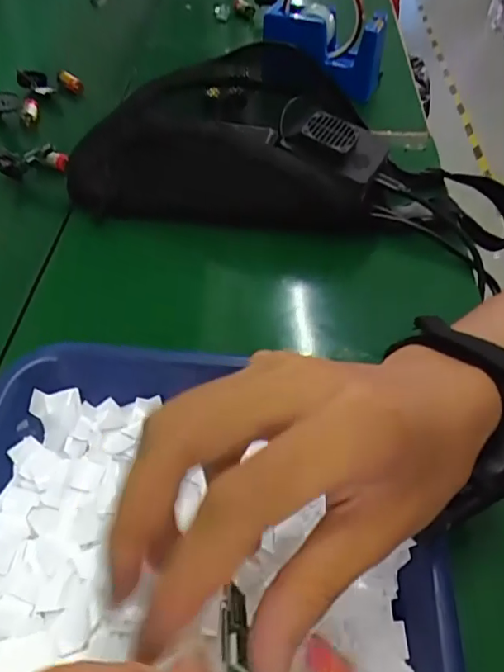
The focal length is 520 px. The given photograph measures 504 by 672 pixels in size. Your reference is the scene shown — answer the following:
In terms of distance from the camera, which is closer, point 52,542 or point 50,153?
point 52,542

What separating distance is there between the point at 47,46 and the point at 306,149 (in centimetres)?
91.3

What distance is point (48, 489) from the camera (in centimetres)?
28.8

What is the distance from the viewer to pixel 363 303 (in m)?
0.517

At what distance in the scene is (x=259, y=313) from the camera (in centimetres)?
55.2

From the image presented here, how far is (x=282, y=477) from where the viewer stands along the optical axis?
134 millimetres

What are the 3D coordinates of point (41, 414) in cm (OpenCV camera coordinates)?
(-12.8, 4.8, 31.8)

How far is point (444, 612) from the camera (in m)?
0.231

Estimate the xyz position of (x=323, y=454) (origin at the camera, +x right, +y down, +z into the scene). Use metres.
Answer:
(0.019, 0.031, 0.137)

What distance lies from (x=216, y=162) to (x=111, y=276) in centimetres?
17.7

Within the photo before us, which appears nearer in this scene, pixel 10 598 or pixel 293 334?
pixel 10 598

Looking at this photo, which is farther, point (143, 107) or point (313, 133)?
point (143, 107)

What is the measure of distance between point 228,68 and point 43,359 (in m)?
0.356

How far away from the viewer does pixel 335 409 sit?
0.145 metres

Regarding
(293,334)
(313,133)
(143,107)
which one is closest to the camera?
(313,133)

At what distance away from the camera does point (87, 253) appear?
51.9 cm

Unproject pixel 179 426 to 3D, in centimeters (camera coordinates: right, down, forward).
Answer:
(-2.0, 2.5, 14.7)

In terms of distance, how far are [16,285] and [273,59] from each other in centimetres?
37.5

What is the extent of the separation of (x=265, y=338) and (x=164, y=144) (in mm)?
230

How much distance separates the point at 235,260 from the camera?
49.3 cm

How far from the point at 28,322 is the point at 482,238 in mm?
487

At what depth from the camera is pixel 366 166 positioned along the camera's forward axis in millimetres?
415

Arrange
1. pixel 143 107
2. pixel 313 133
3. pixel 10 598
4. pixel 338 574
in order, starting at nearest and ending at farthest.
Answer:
pixel 338 574 < pixel 10 598 < pixel 313 133 < pixel 143 107
